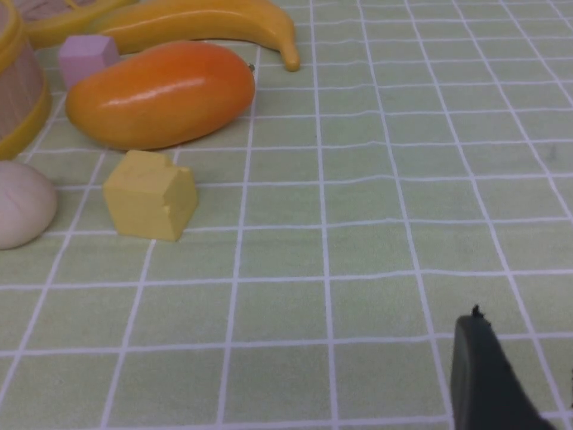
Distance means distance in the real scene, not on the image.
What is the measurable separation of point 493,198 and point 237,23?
27.3cm

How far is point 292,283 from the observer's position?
0.926 ft

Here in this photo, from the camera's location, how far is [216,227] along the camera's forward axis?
0.318 meters

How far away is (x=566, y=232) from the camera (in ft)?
0.978

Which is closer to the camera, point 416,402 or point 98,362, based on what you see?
point 416,402

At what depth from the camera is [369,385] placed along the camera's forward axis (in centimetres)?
23.7

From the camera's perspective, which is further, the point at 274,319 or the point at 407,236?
the point at 407,236

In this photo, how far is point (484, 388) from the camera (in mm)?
84

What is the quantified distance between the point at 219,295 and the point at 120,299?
0.164 ft

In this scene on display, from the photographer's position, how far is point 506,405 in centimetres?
8.0

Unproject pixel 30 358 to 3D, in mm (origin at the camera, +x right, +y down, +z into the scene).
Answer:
(-119, 66, 260)

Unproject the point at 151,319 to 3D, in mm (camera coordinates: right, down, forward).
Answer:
(-66, 51, 271)

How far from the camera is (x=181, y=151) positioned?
372mm

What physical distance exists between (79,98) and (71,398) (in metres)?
0.192

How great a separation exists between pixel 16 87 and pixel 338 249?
24.1cm

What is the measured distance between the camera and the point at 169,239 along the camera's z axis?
12.16 inches

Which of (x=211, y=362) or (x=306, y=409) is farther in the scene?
(x=211, y=362)
